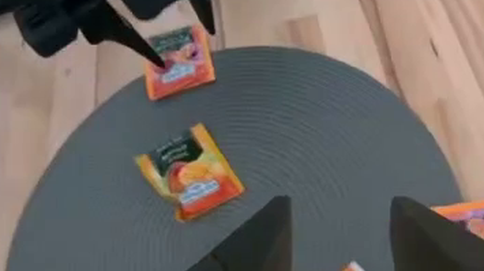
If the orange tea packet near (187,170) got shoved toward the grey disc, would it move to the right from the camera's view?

Yes.

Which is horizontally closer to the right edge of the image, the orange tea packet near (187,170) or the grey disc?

The grey disc.

